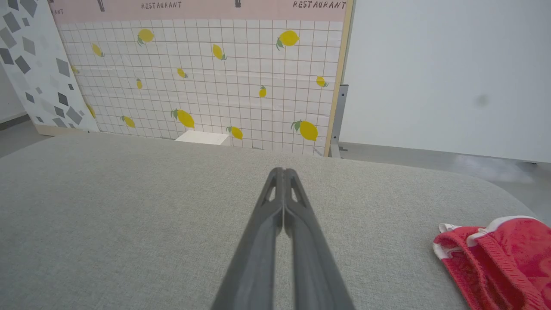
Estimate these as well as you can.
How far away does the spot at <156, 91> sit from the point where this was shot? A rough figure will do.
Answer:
39 inches
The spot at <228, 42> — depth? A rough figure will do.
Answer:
32 inches
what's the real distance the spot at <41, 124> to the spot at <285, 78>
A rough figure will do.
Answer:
62 inches
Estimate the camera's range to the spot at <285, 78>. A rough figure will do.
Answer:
33 inches
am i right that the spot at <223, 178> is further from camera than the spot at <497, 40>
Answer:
nope
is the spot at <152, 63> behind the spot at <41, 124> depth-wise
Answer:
nope
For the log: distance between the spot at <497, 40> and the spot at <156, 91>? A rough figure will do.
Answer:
57 inches
